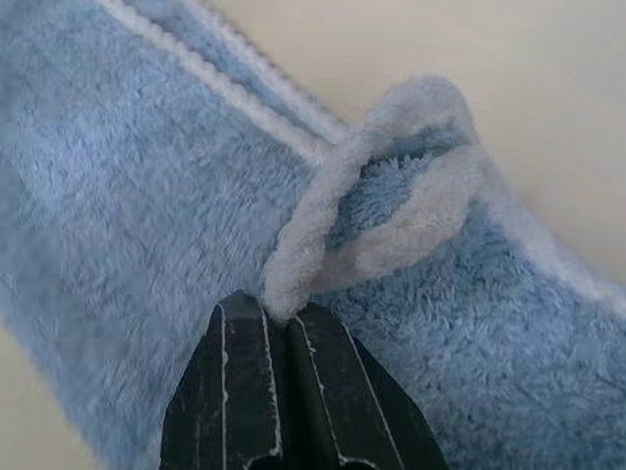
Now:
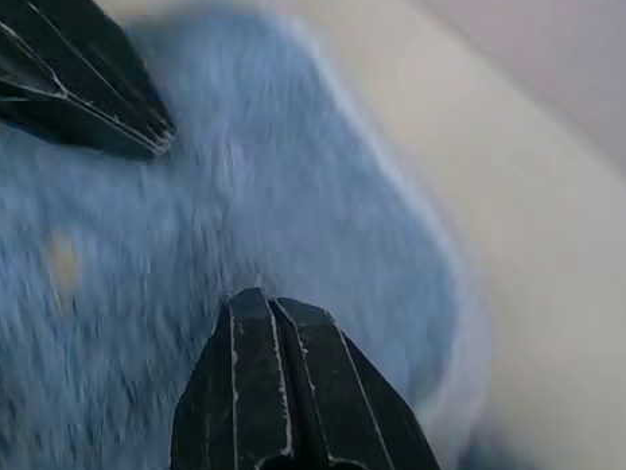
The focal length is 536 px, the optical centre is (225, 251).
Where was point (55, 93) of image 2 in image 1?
moved
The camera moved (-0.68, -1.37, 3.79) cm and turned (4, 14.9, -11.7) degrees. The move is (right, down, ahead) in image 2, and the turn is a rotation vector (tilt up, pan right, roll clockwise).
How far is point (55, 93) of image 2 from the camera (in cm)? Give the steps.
Match in image 1: it moved, so can't triangulate
Estimated depth: about 9.5 cm
